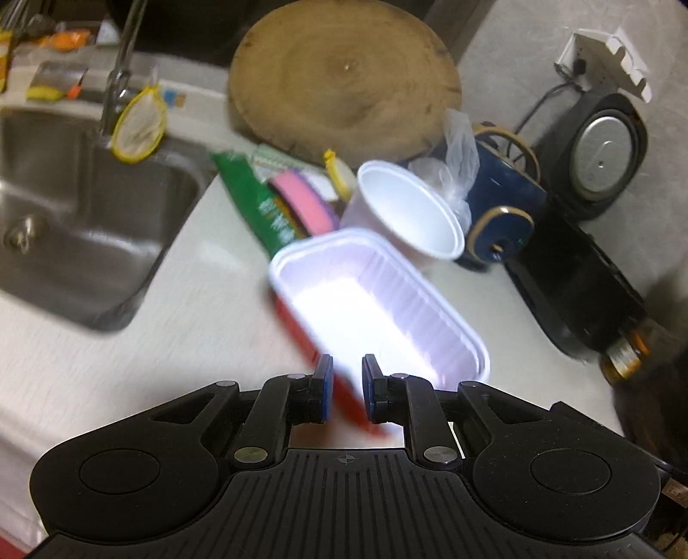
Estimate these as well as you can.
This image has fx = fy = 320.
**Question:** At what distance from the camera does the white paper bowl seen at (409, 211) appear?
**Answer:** Approx. 41.3 cm

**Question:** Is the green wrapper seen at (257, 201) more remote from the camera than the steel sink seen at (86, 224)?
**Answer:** No

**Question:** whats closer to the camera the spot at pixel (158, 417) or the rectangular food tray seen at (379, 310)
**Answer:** The spot at pixel (158, 417)

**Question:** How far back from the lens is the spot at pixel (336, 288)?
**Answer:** Approx. 31.6 cm

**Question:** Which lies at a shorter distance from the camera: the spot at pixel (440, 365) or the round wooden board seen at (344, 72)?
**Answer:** The spot at pixel (440, 365)

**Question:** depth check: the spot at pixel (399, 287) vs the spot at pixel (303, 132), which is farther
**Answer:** The spot at pixel (303, 132)

